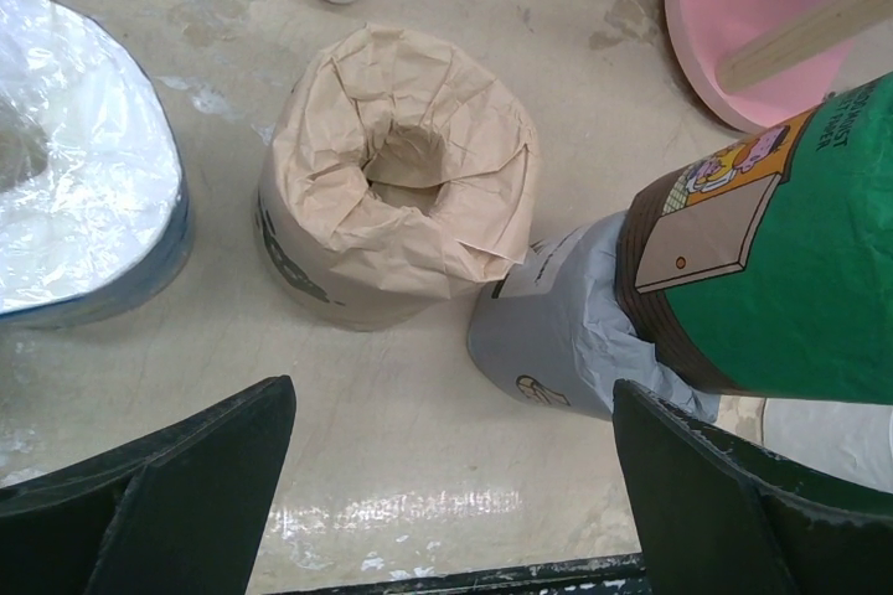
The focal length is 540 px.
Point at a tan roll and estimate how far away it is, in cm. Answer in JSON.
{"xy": [395, 172], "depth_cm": 23.7}
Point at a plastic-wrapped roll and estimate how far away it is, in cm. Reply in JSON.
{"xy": [44, 163], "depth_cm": 16.7}
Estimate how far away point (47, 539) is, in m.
0.06
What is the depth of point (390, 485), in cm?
31.2
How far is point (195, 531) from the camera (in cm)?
9.4
